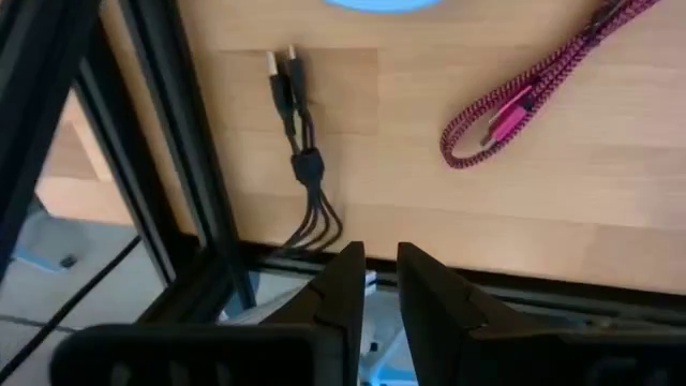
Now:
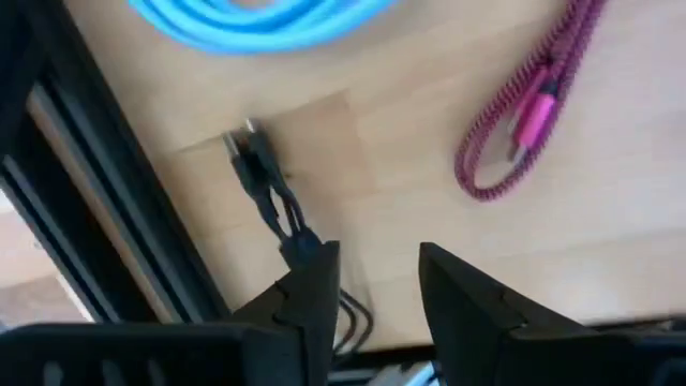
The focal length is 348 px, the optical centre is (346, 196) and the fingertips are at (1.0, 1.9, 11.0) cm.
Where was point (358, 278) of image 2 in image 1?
[341, 195]
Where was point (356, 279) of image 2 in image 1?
[340, 194]
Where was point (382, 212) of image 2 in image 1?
[375, 152]
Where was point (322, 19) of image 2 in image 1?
out of view
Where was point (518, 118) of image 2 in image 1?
[498, 116]
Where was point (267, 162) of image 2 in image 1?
[297, 86]
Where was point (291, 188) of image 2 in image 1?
[310, 112]
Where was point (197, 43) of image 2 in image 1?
out of view
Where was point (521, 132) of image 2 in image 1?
[496, 127]
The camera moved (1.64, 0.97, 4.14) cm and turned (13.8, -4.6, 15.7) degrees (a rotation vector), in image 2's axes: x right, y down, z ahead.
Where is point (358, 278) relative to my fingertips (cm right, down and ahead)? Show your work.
Match in image 1: (341, 195)
Lens distortion: small
Corrected for the turn = (341, 195) rotated by (-13.8, 4.6, -15.7) degrees = (381, 277)
Shift in x = 381 - 358 = 23 px
Pixels from centre = 381 - 346 = 35 px
Depth = (focal length * move right - pixels from centre * move ahead) / shift = (348 * 1.64 - 35 * 4.14) / 23 = (570.72 - 144.9) / 23 = 425.82 / 23 = 18.5 cm
Right of the camera = (x - centre x) * depth / focal length = (358 - 346) * 18.5 / 348 = 0.6 cm
Down from the camera = (y - centre y) * depth / focal length = (278 - 196) * 18.5 / 348 = 4.4 cm
Offset = (right, down, depth) - fingertips = (0.6, 4.4, 18.5) - (1.0, 1.9, 11.0) = (-0.4, 2.5, 7.5) cm
Would closing now pinch that exact spot? no
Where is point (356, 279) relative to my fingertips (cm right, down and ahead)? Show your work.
Match in image 1: (340, 194)
Lens distortion: small
Corrected for the turn = (340, 194) rotated by (-13.8, 4.6, -15.7) degrees = (379, 276)
Shift in x = 379 - 356 = 23 px
Pixels from centre = 379 - 346 = 33 px
Depth = (focal length * move right - pixels from centre * move ahead) / shift = (348 * 1.64 - 33 * 4.14) / 23 = (570.72 - 136.62) / 23 = 434.1 / 23 = 18.9 cm
Right of the camera = (x - centre x) * depth / focal length = (356 - 346) * 18.9 / 348 = 0.5 cm
Down from the camera = (y - centre y) * depth / focal length = (279 - 196) * 18.9 / 348 = 4.5 cm
Offset = (right, down, depth) - fingertips = (0.5, 4.5, 18.9) - (1.0, 1.9, 11.0) = (-0.5, 2.6, 7.9) cm
Would closing now pinch that exact spot? no
